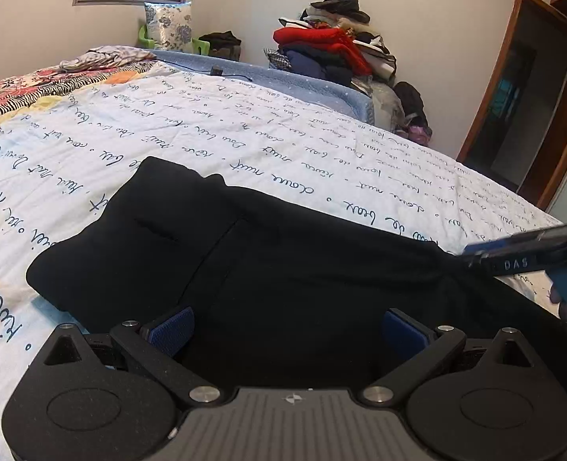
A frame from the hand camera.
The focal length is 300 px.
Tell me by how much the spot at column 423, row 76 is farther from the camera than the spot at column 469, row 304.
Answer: 1.796 m.
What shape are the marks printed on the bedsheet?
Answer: They are wavy, looping squiggles like cursive handwriting.
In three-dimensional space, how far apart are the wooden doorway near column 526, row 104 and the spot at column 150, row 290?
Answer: 4.396 m.
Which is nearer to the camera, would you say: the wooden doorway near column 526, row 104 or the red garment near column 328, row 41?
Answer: The red garment.
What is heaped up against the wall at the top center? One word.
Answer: Clothes
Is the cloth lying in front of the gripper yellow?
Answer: No, it's black.
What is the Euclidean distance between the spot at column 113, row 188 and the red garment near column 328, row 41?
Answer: 1.824 m.
